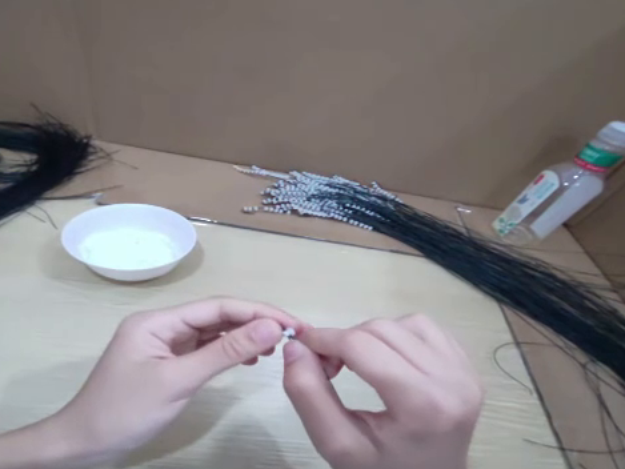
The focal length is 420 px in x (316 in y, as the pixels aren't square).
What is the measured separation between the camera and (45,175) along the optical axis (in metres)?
0.477

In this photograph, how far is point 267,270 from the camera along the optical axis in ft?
1.470

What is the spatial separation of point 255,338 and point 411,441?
85 mm

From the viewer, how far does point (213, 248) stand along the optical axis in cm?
45.8

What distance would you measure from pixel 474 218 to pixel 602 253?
17.1 centimetres

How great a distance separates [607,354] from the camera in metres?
0.436

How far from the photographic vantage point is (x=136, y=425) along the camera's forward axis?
6.43 inches

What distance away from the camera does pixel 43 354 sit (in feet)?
0.987

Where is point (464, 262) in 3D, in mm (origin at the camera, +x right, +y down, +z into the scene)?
(187, 48, 533)

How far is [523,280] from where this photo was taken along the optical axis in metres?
0.529

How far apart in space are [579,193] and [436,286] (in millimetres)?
258

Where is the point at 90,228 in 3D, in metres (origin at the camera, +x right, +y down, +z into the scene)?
(-0.207, -0.008, 0.379)

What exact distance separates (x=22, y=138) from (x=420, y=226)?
1.741 ft

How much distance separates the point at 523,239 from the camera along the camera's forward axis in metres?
0.620

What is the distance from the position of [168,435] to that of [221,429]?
0.124 ft

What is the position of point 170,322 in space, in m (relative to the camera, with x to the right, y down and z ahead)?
(-0.069, 0.057, 0.194)

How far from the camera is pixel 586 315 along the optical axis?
0.488 meters
